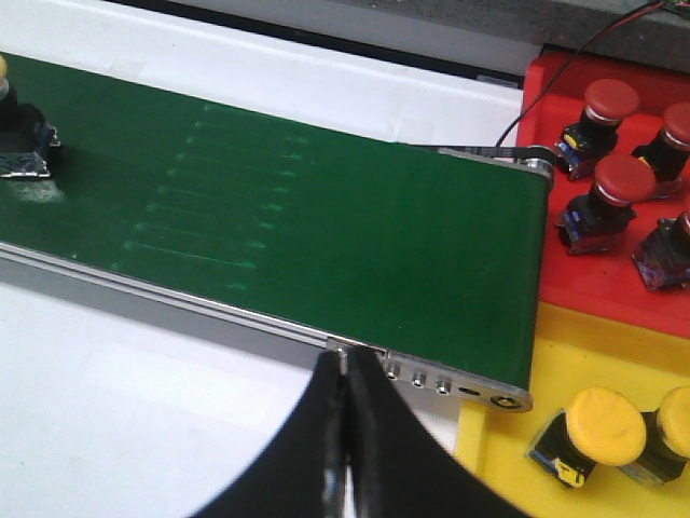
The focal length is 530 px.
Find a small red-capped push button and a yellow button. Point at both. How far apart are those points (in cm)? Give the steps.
Small red-capped push button: pixel (611, 99), depth ≈ 38.7 cm
Yellow button: pixel (605, 423), depth ≈ 26.2 cm
Difference across the image ≈ 20.3 cm
Depth difference = 38.7 - 26.2 = 12.5 cm
Total distance = √(difference across the image² + depth difference²) = √(20.3² + 12.5²) = 23.8 cm
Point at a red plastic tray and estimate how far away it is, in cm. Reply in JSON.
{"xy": [595, 285], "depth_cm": 39.0}
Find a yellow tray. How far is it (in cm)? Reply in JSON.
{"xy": [583, 351], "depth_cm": 36.3}
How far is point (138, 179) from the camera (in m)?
0.35
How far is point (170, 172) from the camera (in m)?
0.35
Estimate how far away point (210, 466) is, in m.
0.32
